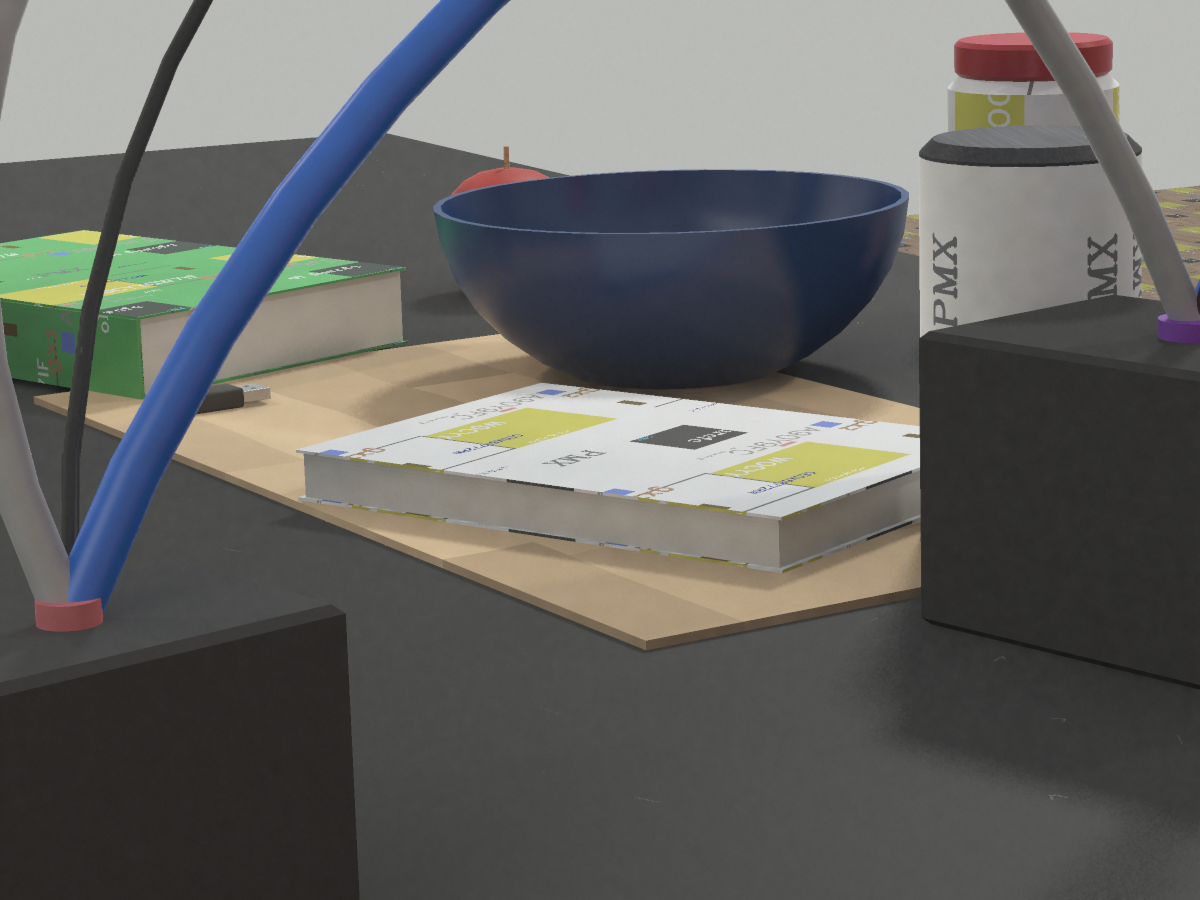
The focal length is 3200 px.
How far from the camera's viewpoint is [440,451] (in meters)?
1.041

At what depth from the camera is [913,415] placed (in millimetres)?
1160

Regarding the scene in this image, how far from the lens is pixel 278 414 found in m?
1.197

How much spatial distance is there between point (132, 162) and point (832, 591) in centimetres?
30.2

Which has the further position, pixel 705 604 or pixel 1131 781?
pixel 705 604

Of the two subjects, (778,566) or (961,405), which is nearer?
(961,405)

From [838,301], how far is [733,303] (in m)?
0.049

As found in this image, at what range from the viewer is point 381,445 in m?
1.054

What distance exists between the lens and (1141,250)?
0.847m

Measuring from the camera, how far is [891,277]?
4.875 feet

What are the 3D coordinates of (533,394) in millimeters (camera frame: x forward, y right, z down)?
(1131, -24, -20)

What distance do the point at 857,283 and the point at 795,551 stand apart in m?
0.273

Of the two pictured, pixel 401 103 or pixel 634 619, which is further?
pixel 634 619

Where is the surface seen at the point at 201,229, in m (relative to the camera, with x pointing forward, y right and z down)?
(1.714, -0.214, -0.118)

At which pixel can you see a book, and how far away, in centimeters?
(635, 474), 99.9 centimeters

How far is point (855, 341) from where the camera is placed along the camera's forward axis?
132.6 cm

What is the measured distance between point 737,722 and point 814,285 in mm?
403

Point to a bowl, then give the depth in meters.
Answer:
[673, 279], 1.164 meters

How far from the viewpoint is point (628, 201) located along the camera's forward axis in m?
1.335
